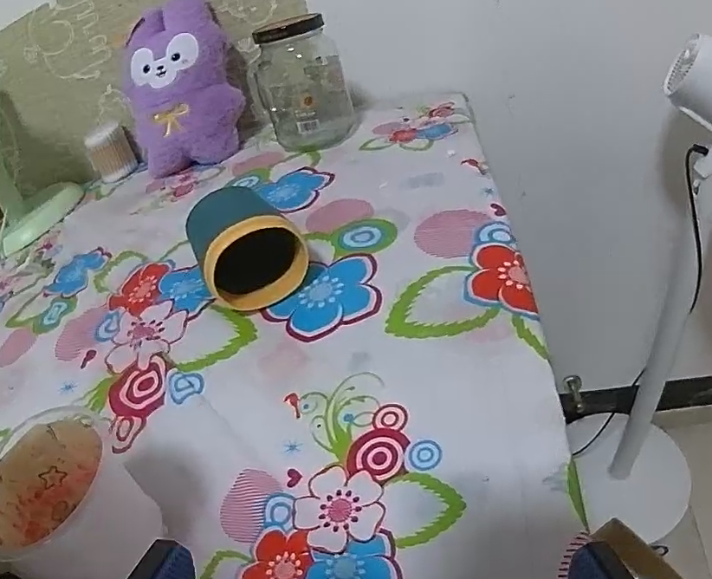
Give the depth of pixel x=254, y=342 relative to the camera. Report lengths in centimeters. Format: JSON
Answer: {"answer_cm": 32.3}
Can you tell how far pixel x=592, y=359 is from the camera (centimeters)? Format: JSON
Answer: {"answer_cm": 91.1}
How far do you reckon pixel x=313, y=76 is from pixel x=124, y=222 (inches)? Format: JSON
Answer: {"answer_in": 9.9}
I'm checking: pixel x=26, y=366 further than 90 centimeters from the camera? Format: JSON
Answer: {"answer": false}
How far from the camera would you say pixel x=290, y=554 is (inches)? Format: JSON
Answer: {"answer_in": 8.1}
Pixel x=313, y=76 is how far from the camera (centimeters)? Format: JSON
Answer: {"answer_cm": 51.7}
